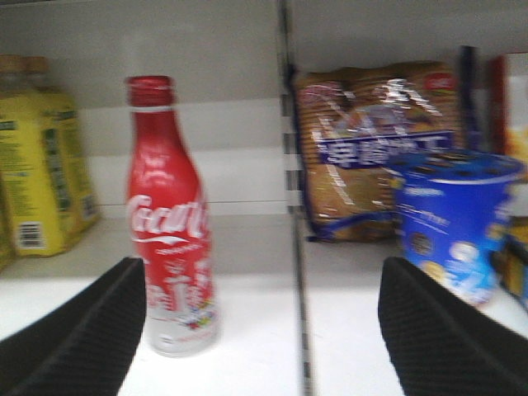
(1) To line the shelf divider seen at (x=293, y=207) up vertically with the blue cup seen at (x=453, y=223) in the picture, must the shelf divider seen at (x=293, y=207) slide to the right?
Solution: yes
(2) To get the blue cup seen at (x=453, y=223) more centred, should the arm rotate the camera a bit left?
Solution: no
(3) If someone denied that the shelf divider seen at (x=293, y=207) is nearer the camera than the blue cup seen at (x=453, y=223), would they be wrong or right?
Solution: right
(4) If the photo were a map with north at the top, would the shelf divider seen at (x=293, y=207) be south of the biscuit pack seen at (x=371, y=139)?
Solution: yes
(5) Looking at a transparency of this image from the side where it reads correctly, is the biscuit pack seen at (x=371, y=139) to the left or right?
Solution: right
